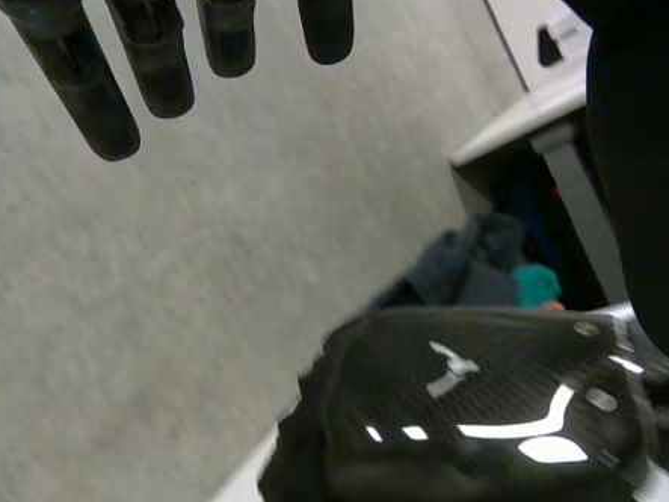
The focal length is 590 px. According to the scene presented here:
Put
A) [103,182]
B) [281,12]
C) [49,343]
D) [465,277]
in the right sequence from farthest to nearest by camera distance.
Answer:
[281,12] > [103,182] > [49,343] > [465,277]

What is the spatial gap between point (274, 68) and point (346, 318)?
0.52 m

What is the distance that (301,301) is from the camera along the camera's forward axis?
1047 mm

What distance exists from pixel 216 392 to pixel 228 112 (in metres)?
0.50

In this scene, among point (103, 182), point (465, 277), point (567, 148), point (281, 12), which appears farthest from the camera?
point (567, 148)

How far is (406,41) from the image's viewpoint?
1788 millimetres

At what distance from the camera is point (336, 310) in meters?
1.11

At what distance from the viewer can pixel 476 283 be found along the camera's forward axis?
22.89 inches

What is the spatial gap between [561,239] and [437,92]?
0.59 meters

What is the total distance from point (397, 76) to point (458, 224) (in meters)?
0.44

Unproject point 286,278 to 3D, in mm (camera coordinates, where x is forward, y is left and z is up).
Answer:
(1036, 84, -50)

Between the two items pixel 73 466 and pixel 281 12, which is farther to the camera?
pixel 281 12

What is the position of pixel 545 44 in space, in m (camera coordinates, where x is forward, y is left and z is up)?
(1.985, -0.699, 0.679)

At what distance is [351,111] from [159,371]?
2.716 ft

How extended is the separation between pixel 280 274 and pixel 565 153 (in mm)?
958

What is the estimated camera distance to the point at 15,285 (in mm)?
683

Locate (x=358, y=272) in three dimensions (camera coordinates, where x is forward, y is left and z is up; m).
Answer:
(1.212, -0.050, -0.046)

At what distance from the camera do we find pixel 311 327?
1.05 m

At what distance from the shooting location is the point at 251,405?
882mm

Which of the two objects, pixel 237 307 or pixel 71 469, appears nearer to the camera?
pixel 71 469

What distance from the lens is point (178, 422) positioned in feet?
2.56

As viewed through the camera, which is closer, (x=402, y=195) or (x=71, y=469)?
(x=71, y=469)

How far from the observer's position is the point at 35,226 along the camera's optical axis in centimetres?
72.7
